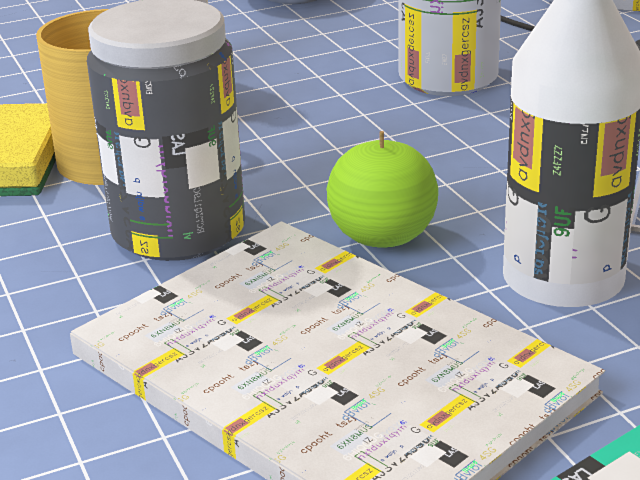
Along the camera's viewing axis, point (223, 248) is 762 millimeters out.
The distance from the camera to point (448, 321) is 660 millimeters.
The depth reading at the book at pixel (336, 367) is 629 millimeters.
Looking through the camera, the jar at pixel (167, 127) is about 701 millimeters away.
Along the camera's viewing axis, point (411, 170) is 725 millimeters out.
